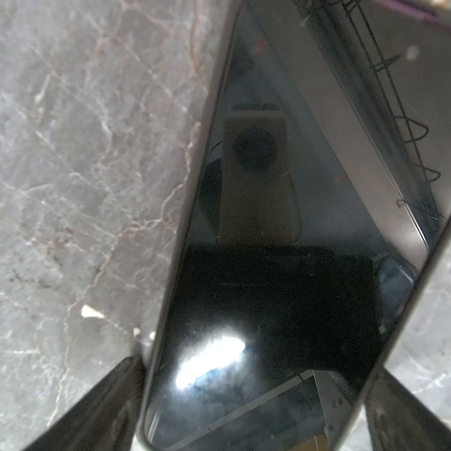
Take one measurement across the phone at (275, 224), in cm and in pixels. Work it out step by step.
Physical size ≈ 8.4 cm
Opposite edges: (186, 202), (433, 263)
Size in pixels = √((433 − 186)² + (263 − 202)²) = 254 px
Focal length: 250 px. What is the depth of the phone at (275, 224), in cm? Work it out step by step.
Distance from the camera = focal length × physical size / size in pixels = 250 × 8.4 / 254 = 8.3 cm
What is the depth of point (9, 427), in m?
0.10
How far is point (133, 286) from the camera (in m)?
0.09
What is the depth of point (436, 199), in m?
0.08
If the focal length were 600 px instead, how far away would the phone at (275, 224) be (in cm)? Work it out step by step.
Distance from the camera = focal length × physical size / size in pixels = 600 × 8.4 / 254 = 19.8 cm
